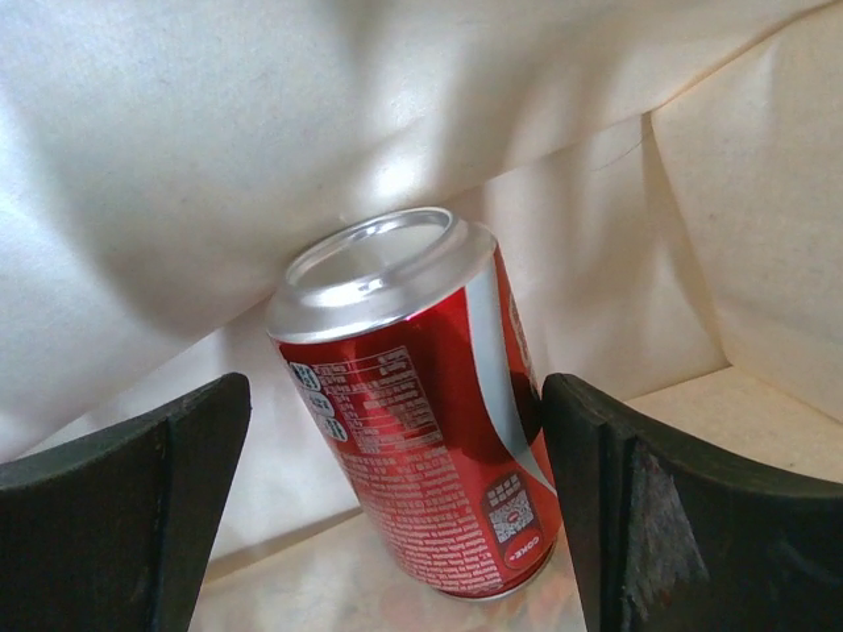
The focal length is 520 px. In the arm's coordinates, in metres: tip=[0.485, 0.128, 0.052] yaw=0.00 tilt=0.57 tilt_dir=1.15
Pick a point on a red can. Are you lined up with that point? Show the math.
Red can: at (422, 421)
Spot straight below the gripper: (394, 379)
Gap right in the image ≈ -0.001 m
Gap up in the image ≈ 0.003 m
Image right, in the arm's axes = (cos(yaw), sin(yaw)) = (cos(0.00), sin(0.00)) = (1.000, 0.000)
Image up, in the arm's axes = (-sin(yaw), cos(yaw)) = (0.000, 1.000)
Move = gap right × image right + gap up × image up = -0.001 × (1.000, 0.000) + 0.003 × (0.000, 1.000) = (-0.001, 0.003) m
New position = tip + move = (0.485, 0.128) + (-0.001, 0.003) = (0.484, 0.131) m
Distance to move = √((-0.001)² + 0.003²) = 0.003 m
Lined up (within 0.02 m)? 0.003 < 0.02, so yes
